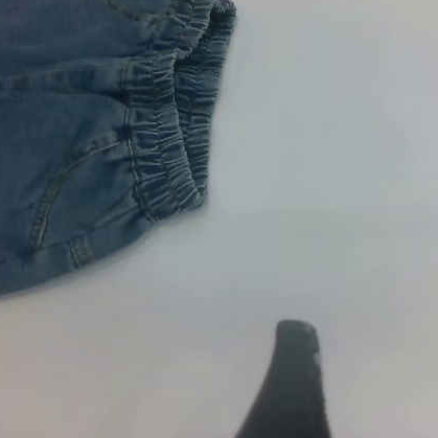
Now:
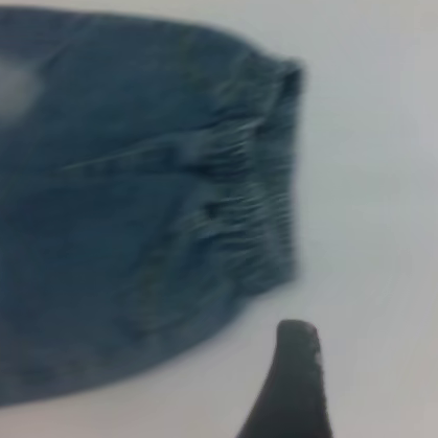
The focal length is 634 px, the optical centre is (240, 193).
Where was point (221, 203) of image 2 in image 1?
[134, 127]
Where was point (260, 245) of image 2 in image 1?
[171, 170]
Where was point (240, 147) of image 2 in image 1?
[160, 77]
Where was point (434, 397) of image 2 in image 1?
[330, 324]
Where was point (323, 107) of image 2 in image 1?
[250, 49]
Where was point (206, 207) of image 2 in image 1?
[118, 130]
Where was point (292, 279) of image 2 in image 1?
[199, 206]
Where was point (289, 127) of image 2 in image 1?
[213, 63]
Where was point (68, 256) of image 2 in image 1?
out of view
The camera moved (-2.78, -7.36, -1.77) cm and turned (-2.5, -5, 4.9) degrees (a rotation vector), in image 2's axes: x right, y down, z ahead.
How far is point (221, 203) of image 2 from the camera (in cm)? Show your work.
In image 1: (134, 127)
Lens distortion: small
With the camera's turn undone = (134, 127) rotated by (2.5, 5, -4.9) degrees = (183, 107)
Shift in y = 107 − 203 = -96 px
Pixels from centre = 107 − 193 = -86 px
Depth = (focal length × move down − pixels from centre × move ahead) ÷ shift = (634 × (-7.36) − (-86) × (-1.77)) ÷ (-96) = (-4666.24 − 152.22) ÷ (-96) = -4818.46 ÷ (-96) = 50.2 cm
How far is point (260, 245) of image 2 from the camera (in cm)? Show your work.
In image 1: (171, 170)
Lens distortion: small
With the camera's turn undone = (171, 170) rotated by (2.5, 5, -4.9) degrees = (224, 146)
Shift in y = 146 − 245 = -99 px
Pixels from centre = 146 − 193 = -47 px
Depth = (focal length × move down − pixels from centre × move ahead) ÷ shift = (634 × (-7.36) − (-47) × (-1.77)) ÷ (-99) = (-4666.24 − 83.19) ÷ (-99) = -4749.43 ÷ (-99) = 48.0 cm
